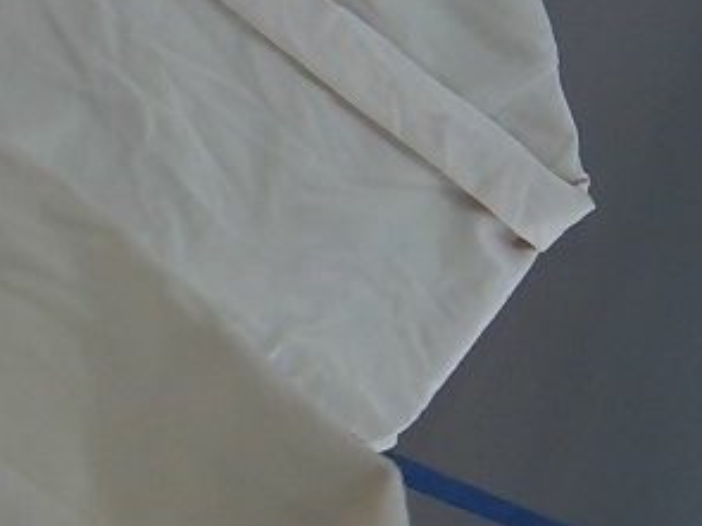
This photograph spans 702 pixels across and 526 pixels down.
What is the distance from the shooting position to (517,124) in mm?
405

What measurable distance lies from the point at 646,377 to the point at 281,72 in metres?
0.221

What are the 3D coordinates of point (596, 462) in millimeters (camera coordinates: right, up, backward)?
(102, -83, -468)

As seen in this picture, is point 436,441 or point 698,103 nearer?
point 436,441

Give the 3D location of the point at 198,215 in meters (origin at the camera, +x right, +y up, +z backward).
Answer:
(-0.047, 0.015, -0.342)

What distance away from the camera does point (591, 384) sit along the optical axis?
1.508 feet

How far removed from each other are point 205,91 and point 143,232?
48 mm

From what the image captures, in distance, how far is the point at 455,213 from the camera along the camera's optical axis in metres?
0.395

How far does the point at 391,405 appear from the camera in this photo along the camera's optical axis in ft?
1.227

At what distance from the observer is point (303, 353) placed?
0.358 meters

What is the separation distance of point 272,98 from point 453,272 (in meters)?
0.094

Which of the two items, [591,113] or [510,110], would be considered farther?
[591,113]

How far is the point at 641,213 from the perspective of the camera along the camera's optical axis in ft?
1.513

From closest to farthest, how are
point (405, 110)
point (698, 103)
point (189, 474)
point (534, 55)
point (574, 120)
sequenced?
point (189, 474) → point (405, 110) → point (534, 55) → point (574, 120) → point (698, 103)

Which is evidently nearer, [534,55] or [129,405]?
[129,405]

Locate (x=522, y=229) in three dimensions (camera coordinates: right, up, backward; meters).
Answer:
(0.063, 0.012, -0.408)

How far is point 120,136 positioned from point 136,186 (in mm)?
16

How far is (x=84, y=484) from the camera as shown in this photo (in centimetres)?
21.7

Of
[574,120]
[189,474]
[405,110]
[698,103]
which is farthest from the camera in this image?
[698,103]

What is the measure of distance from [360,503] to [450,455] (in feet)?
0.756

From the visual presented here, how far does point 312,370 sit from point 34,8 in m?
0.141

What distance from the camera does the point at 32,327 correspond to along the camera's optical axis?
0.222 meters

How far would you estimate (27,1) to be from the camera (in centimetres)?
30.7
